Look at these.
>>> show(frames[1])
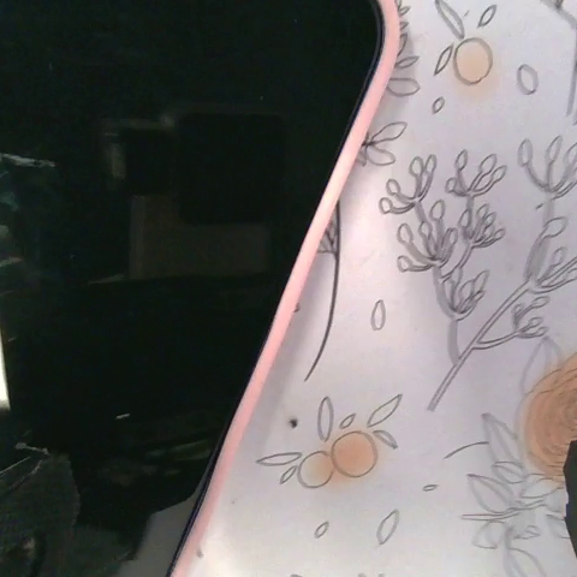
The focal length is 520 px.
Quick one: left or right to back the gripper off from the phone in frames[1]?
right
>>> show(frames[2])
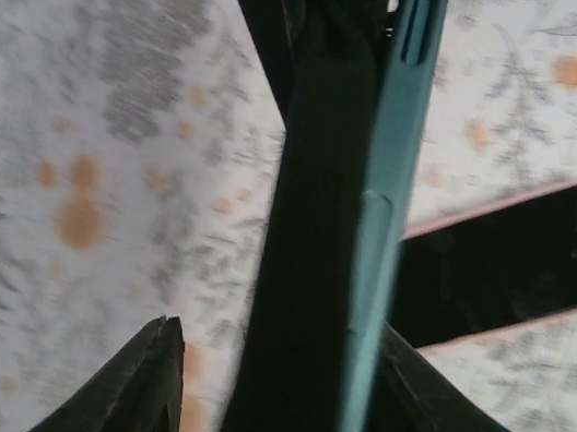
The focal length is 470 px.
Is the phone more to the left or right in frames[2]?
right
